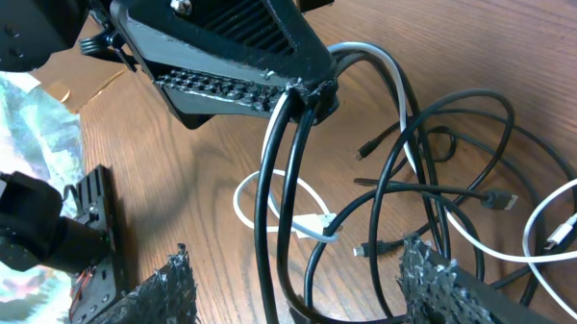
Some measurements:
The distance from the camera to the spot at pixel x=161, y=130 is 58.3 centimetres.
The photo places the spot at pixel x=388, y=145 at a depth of 34.9 centimetres.
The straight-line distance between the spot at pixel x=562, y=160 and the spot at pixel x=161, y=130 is 57.2 centimetres.
